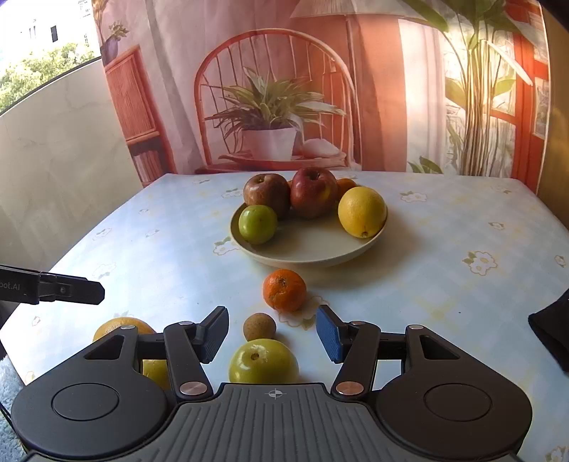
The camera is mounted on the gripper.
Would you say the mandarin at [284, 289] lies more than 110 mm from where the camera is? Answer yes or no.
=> Yes
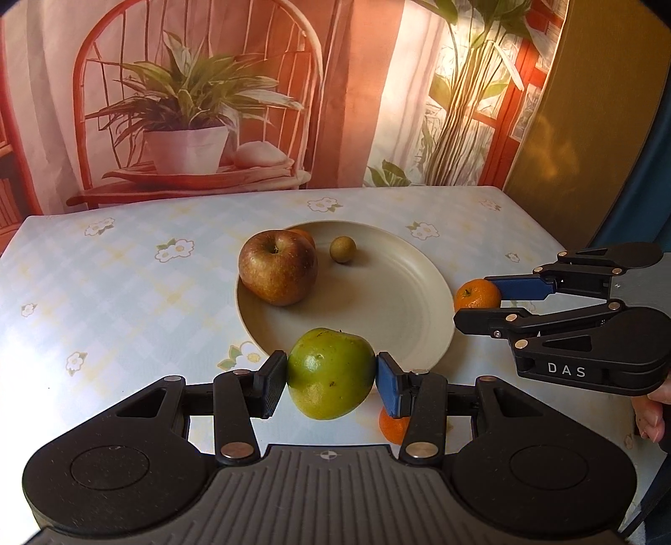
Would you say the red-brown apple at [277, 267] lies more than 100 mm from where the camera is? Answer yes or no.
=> Yes
